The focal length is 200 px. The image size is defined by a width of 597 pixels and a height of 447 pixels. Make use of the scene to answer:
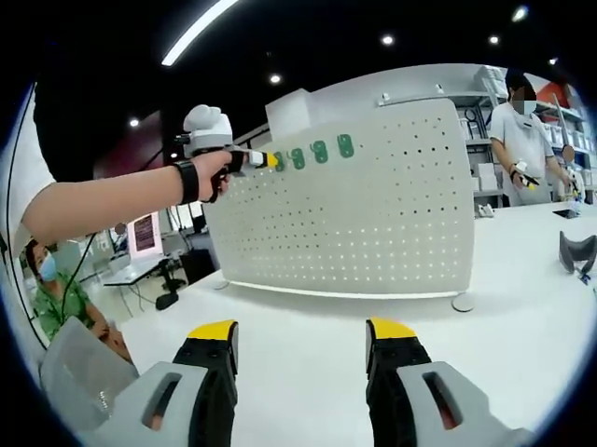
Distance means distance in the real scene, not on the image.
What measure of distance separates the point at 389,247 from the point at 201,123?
0.381 m

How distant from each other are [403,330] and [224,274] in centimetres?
66.2

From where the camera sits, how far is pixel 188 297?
56.9cm

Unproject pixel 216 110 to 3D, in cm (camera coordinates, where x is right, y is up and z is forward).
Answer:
(-12.9, 18.2, 23.7)

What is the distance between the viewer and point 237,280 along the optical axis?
24.20 inches

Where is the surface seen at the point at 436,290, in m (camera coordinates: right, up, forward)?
(0.267, -0.119, 0.314)

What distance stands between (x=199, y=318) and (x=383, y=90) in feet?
10.221

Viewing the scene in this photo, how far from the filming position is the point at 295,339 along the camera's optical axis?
318 mm

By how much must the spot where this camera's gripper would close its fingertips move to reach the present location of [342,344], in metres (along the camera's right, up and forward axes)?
(0.056, -0.133, 0.154)

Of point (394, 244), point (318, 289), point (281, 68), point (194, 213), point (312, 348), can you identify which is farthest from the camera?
point (194, 213)

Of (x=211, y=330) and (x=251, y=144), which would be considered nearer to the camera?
(x=211, y=330)

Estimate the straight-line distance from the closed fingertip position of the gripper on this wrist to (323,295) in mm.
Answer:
340

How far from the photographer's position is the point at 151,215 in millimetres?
746

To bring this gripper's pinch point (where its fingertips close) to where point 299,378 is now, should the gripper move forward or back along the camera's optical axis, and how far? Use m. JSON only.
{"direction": "forward", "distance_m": 0.098}

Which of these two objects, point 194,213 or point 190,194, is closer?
point 190,194

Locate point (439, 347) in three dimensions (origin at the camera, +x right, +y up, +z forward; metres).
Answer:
(0.204, -0.174, 0.199)

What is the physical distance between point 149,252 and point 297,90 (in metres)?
2.864

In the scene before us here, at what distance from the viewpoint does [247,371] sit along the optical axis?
0.826ft

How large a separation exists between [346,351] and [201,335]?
0.845 feet

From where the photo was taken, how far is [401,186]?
303mm

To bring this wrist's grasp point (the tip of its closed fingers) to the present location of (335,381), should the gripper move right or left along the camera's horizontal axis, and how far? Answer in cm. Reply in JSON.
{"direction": "right", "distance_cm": 3.4}

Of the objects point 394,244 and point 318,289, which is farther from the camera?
point 318,289

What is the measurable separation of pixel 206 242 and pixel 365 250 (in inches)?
101.61

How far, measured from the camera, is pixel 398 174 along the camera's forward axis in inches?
11.80

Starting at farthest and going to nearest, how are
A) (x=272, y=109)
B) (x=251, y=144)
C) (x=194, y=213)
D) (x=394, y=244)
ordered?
(x=194, y=213) > (x=251, y=144) > (x=272, y=109) > (x=394, y=244)

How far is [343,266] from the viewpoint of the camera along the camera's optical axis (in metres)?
0.406

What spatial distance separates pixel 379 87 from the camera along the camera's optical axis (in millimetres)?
2102
